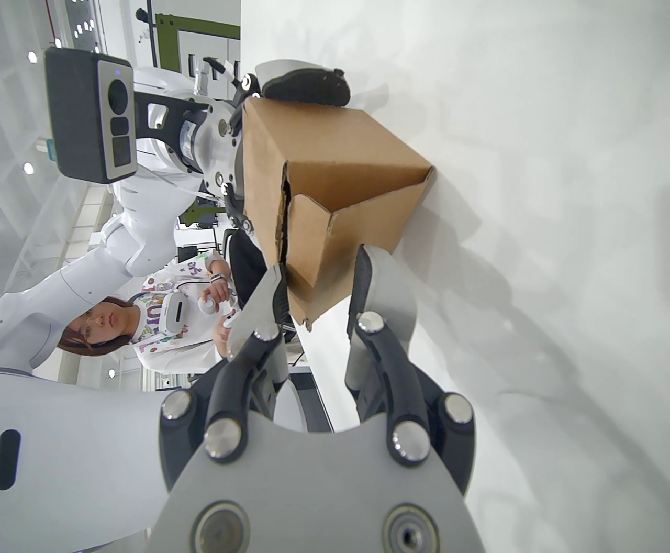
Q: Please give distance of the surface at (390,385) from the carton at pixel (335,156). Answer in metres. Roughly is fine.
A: 0.09 metres
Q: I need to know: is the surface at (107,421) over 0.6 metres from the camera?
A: No
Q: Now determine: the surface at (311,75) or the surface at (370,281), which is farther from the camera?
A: The surface at (311,75)
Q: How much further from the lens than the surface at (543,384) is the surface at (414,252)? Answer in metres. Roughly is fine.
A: 0.06 metres
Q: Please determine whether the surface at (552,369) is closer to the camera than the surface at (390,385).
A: No
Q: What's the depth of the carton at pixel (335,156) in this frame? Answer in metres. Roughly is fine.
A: 0.11 metres
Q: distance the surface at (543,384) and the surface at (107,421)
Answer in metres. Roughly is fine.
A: 0.54 metres
